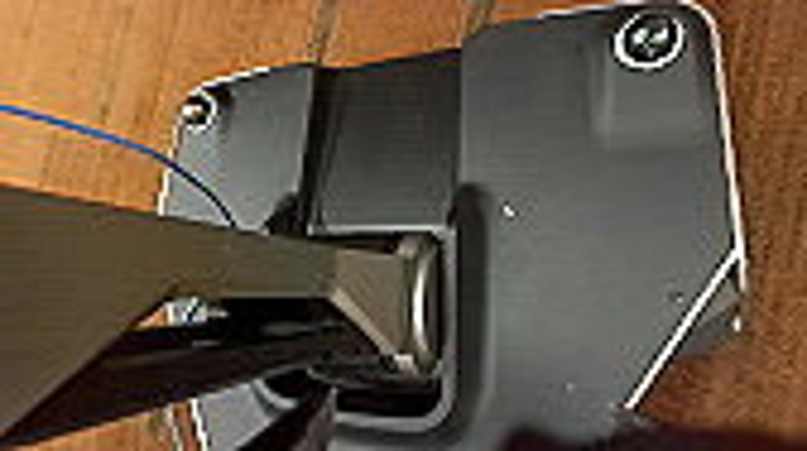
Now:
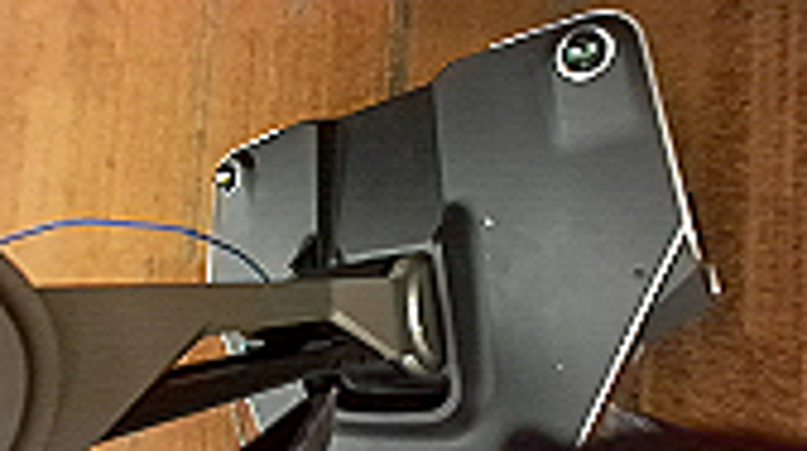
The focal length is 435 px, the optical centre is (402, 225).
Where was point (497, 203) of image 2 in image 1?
[521, 193]
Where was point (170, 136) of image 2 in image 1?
[127, 61]
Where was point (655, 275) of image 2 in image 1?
[695, 302]
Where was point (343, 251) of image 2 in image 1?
[325, 220]
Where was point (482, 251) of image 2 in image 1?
[497, 245]
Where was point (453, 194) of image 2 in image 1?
[470, 175]
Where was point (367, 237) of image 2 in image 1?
[358, 208]
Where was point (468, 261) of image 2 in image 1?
[480, 253]
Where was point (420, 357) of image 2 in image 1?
[416, 355]
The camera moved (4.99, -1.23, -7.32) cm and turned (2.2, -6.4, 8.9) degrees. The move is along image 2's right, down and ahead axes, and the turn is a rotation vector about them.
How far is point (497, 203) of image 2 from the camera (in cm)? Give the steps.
Match in image 1: (521, 193)
Lens distortion: small
Without the rotation = (521, 193) rotated by (-2.2, 6.4, -8.9) degrees = (569, 186)
Shift in x = 569 - 497 = 72 px
Pixels from centre = 569 - 402 = 167 px
Depth = (focal length * move right - pixels from centre * move ahead) / shift = (435 * 4.99 - 167 * (-7.32)) / 72 = (2170.65 - (-1222.44)) / 72 = 3393.09 / 72 = 47.1 cm
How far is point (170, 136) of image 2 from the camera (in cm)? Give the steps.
Match in image 1: (127, 61)
Lens distortion: small
Without the rotation = (127, 61) rotated by (-2.2, 6.4, -8.9) degrees = (175, 127)
Shift in y = 127 - 136 = -9 px, too small to triangulate
Depth ~ 124.3 cm
